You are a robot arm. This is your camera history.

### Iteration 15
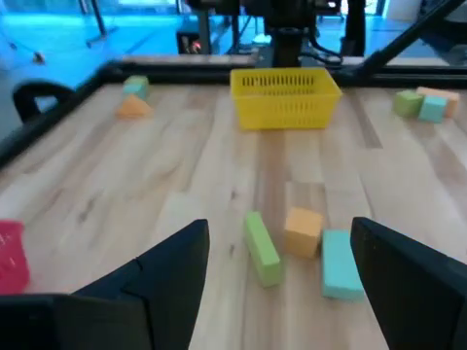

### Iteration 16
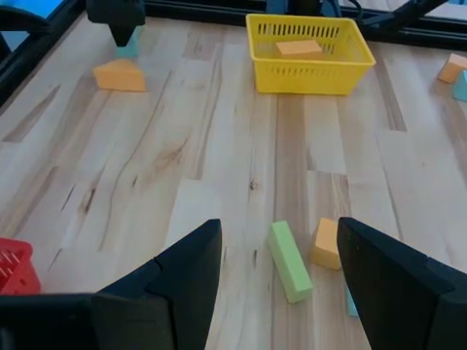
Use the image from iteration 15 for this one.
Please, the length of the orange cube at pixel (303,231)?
About 0.041 m

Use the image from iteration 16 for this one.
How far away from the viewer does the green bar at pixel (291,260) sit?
About 0.248 m

